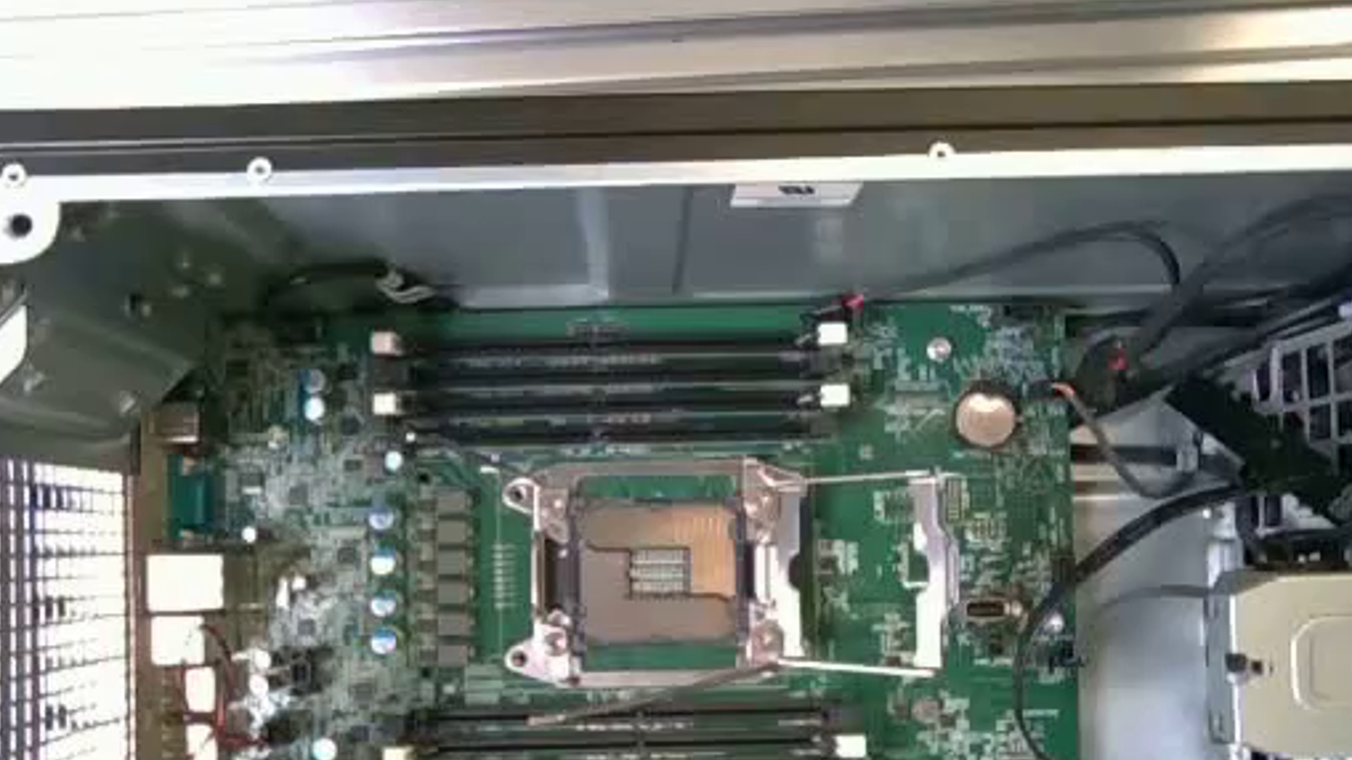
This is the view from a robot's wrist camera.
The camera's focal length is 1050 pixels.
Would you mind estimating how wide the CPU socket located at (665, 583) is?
9 cm
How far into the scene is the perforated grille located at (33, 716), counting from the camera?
27 cm
